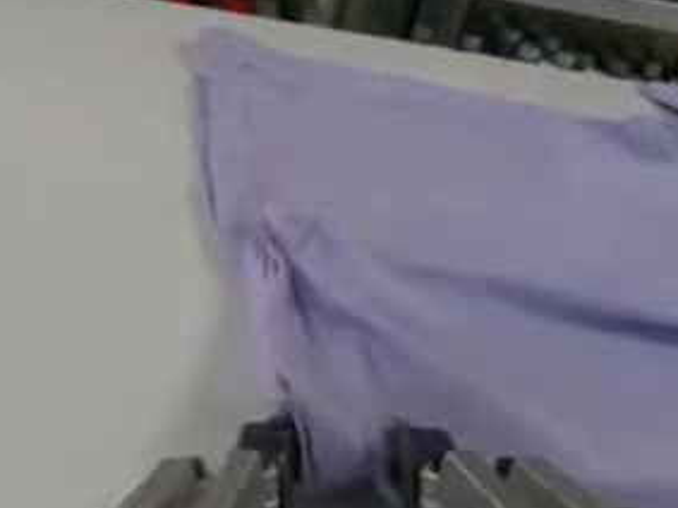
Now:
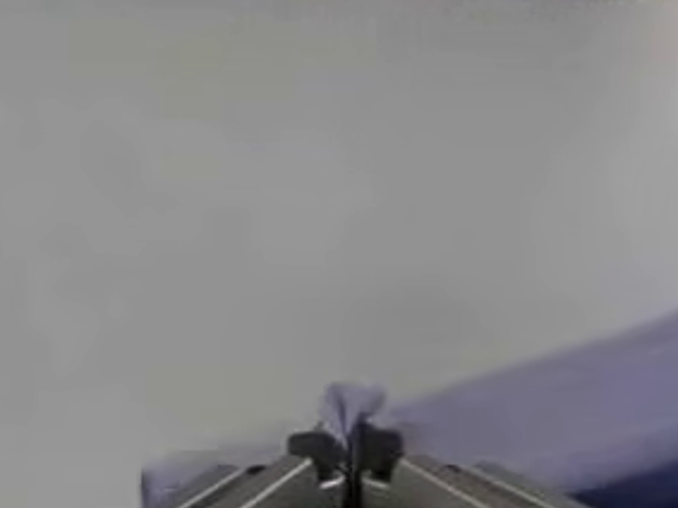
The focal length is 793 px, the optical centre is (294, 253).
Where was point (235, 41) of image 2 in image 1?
[351, 96]
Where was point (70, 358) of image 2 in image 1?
[86, 488]
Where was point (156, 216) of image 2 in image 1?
[233, 297]
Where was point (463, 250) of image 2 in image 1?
[626, 404]
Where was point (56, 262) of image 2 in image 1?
[93, 340]
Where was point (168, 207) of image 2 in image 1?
[250, 286]
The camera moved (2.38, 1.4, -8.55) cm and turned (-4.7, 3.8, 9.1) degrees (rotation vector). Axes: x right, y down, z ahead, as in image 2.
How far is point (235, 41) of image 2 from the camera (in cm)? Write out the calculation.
In image 1: (351, 96)
Lens distortion: small
Corrected for the turn = (351, 96) rotated by (4.7, -3.8, -9.1) degrees = (268, 25)
Disparity in x = 268 - 235 = 33 px
Pixels from centre = 268 - 294 = -26 px
Depth = (focal length × move right - pixels from centre × move ahead) / disparity = (793 × 2.38 - (-26) × (-8.55)) / 33 = (1887.34 - 222.3) / 33 = 1665.04 / 33 = 50.5 cm
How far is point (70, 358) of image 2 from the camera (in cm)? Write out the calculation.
In image 1: (86, 488)
Lens distortion: small
Corrected for the turn = (86, 488) rotated by (4.7, -3.8, -9.1) degrees = (69, 456)
Disparity in y = 456 - 358 = 98 px
Pixels from centre = 456 - 253 = 203 px
Depth = (focal length × move down - pixels from centre × move ahead) / disparity = (793 × 1.4 - 203 × (-8.55)) / 98 = (1110.2 - (-1735.65)) / 98 = 2845.85 / 98 = 29.0 cm
